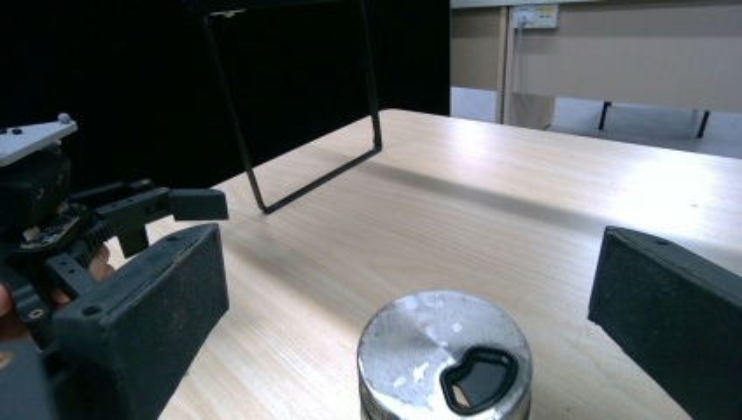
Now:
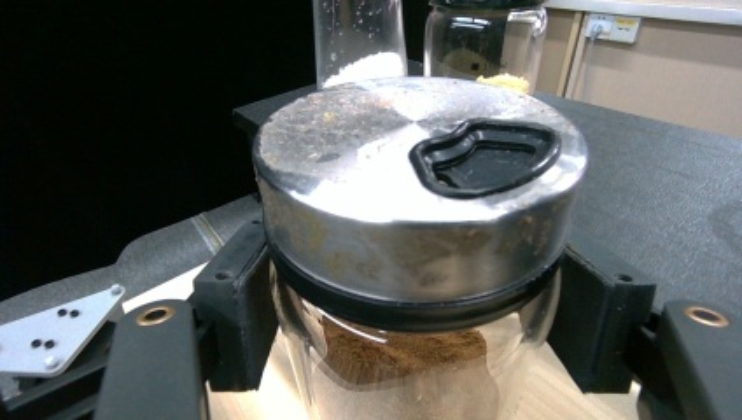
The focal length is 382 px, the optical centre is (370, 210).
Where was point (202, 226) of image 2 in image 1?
hidden
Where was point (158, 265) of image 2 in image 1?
hidden
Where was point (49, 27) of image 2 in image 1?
out of view
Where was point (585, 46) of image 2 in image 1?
[515, 37]
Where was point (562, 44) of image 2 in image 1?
[494, 40]
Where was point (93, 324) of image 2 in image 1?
[40, 140]
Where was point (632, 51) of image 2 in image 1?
[555, 36]
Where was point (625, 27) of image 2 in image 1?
[546, 14]
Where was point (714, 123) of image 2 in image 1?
[636, 88]
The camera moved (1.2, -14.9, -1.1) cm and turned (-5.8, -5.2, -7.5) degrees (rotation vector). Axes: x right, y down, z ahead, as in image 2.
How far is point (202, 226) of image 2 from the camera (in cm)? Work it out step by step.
Match in image 1: hidden, so can't triangulate
Depth ≈ 156.6 cm
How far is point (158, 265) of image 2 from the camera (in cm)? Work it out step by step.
Match in image 1: hidden, so can't triangulate
Depth ≈ 140.0 cm
